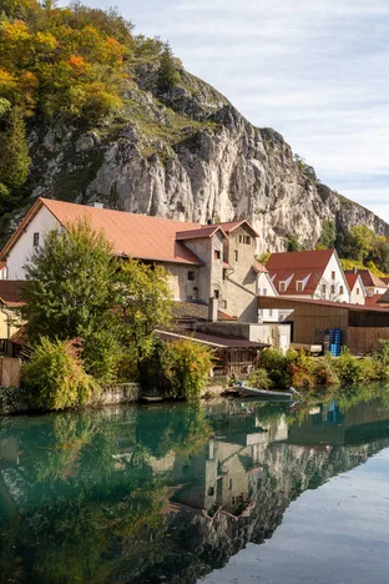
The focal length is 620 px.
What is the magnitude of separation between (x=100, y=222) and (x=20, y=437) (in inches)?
945

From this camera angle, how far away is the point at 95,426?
27020mm

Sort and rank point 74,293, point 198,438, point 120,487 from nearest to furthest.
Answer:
point 120,487 → point 198,438 → point 74,293

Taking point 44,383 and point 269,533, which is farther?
point 44,383

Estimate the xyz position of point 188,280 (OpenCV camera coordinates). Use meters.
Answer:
(-0.41, -0.87, 46.71)

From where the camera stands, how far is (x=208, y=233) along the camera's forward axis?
4719 centimetres

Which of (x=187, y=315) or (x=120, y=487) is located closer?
(x=120, y=487)

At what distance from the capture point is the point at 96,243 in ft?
107

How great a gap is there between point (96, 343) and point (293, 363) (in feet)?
45.3

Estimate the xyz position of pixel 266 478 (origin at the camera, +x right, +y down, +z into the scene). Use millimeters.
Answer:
(2316, 6021, 19835)

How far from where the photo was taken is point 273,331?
4264 cm

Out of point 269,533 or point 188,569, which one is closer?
point 188,569

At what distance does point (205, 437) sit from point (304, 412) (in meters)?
8.32

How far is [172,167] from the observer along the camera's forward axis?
80.2m

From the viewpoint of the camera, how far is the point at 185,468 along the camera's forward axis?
69.0 ft

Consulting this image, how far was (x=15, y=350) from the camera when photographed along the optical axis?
112ft

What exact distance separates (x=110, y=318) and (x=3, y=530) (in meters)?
18.0

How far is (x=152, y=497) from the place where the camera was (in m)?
17.5

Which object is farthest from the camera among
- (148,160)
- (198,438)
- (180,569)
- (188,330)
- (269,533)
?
(148,160)

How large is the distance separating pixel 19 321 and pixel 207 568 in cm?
2427

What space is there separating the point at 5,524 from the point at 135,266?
820 inches

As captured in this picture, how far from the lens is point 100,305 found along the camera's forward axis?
3192 centimetres

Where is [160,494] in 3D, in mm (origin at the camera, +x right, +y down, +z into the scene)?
(-991, 5850, 17760)
